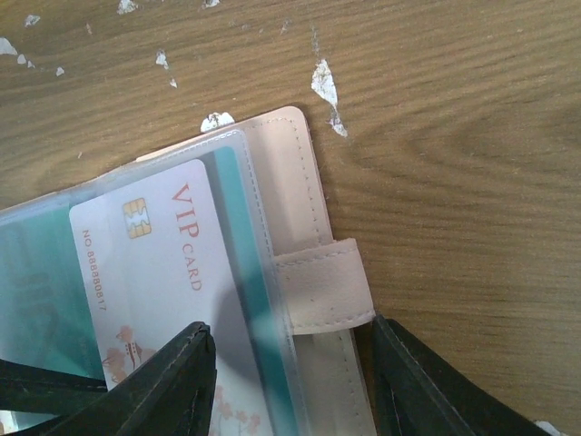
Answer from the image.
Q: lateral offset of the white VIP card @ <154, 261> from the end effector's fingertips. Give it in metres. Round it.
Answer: Close to 0.04 m to the left.
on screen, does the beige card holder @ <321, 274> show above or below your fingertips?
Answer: The beige card holder @ <321, 274> appears above the fingertips in the image.
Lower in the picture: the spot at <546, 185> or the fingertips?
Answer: The fingertips are lower in the picture.
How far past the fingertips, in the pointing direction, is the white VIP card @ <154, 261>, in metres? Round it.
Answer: 0.02 m forward.
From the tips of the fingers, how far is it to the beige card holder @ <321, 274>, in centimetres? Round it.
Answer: My estimate: 2 cm.
